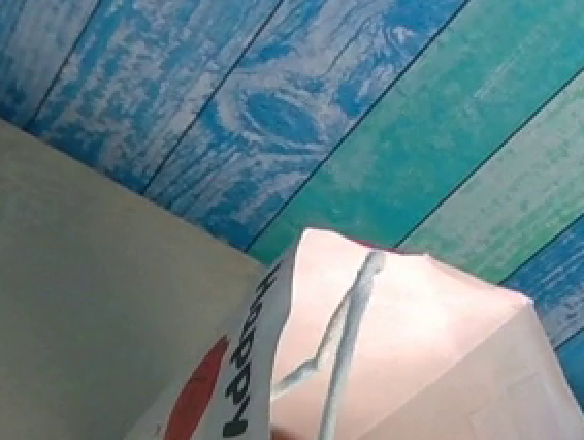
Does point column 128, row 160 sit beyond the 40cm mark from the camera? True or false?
true

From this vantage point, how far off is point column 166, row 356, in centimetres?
54.5cm

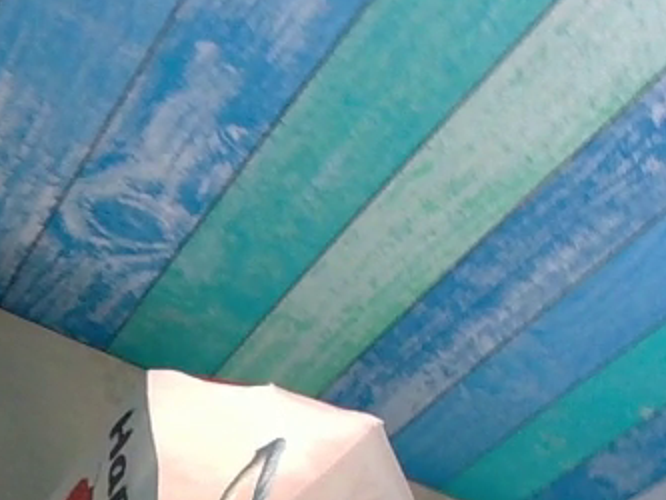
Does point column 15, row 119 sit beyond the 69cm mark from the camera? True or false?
false

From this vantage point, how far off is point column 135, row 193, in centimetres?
55.2cm

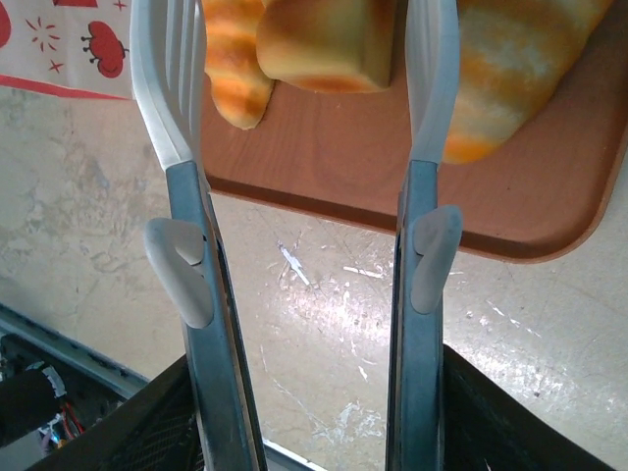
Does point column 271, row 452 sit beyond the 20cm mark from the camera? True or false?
true

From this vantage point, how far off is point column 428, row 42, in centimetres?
9.8cm

